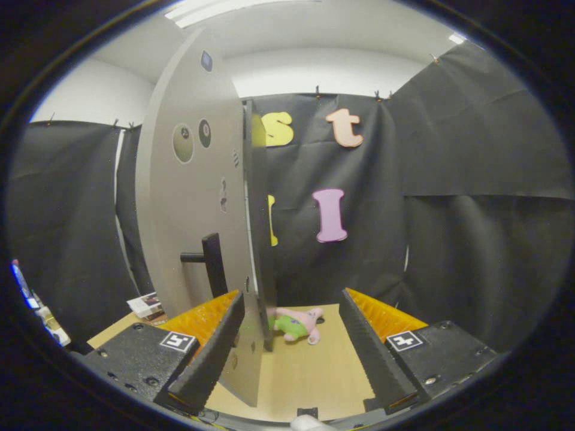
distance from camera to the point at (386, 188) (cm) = 92.4
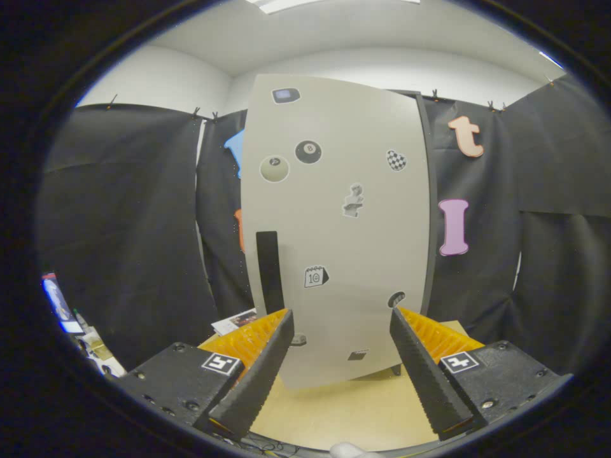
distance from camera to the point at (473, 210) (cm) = 73.6
